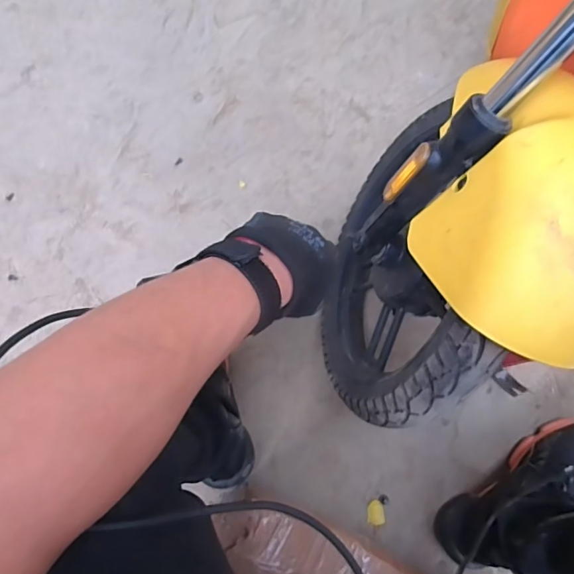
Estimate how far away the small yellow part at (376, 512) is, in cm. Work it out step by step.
Edge pixels: (376, 498), (376, 527)
Real span ≈ 4.1 cm
Apparent span = 527 − 498 = 29 px
Focal length ≈ 470 px
Depth = focal length × real span / apparent span = 470 × 4.1 / 29 = 66.4 cm
